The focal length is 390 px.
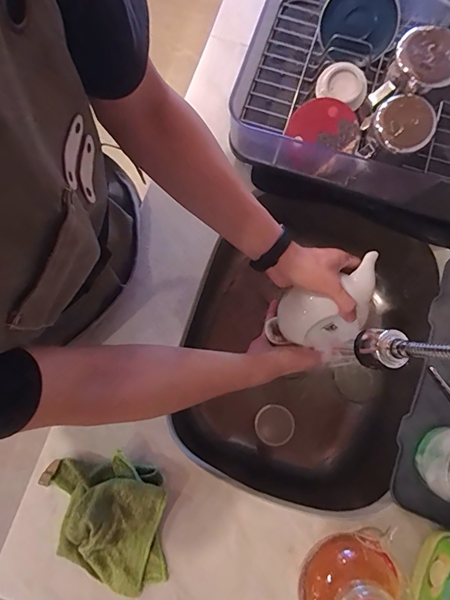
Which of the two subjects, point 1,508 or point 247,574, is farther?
point 1,508

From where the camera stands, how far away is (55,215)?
285 millimetres

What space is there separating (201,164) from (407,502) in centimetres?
50.3

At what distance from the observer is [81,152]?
1.123 feet

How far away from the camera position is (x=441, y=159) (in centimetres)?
58.2

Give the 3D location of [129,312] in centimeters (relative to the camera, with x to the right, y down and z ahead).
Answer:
(-13.7, 1.8, 56.1)

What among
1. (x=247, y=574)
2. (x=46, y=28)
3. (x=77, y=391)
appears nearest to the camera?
(x=46, y=28)

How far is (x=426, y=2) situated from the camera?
0.590 m

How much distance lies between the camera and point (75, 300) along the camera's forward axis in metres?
0.438

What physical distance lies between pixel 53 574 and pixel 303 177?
63.5cm

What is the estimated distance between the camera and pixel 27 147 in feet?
0.790

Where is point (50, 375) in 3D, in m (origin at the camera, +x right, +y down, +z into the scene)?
(-0.151, 0.065, 0.340)

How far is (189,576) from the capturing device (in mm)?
500

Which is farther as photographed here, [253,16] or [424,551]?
[253,16]

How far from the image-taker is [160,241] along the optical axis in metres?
0.594

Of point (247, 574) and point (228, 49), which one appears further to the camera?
point (228, 49)

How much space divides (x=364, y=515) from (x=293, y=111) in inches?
22.93

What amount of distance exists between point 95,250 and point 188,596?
443mm

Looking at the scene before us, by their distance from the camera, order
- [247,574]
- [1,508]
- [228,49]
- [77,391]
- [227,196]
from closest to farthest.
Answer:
[77,391] < [227,196] < [247,574] < [228,49] < [1,508]

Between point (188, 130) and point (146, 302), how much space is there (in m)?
0.249

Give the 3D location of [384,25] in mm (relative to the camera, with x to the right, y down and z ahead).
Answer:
(228, -393, 560)

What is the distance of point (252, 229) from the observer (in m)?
0.477

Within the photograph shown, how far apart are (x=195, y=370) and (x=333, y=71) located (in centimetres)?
45.3
